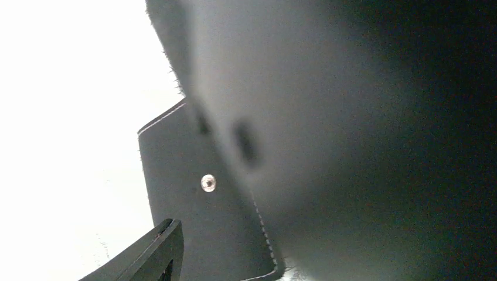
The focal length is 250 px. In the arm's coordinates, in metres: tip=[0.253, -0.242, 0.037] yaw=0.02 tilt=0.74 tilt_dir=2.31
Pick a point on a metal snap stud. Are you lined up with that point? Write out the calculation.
Metal snap stud: at (207, 182)
Where the gripper would land, going straight down: (290, 215)
Error right in the picture ~ -0.043 m
Error up in the picture ~ 0.015 m
Picture right, in the arm's axes = (cos(yaw), sin(yaw)) = (cos(0.02), sin(0.02)) = (1.000, 0.020)
Picture up, in the arm's axes = (-sin(yaw), cos(yaw)) = (-0.020, 1.000)
Move = error right * picture right + error up * picture up = -0.043 * (1.000, 0.020) + 0.015 * (-0.020, 1.000) = (-0.043, 0.014) m
Target = tip + move = (0.253, -0.242) + (-0.043, 0.014) = (0.210, -0.228) m
Distance to move = sqrt((-0.043)**2 + 0.014**2) = 0.045 m
Lined up (within 0.02 m)? 0.045 >= 0.02, so no
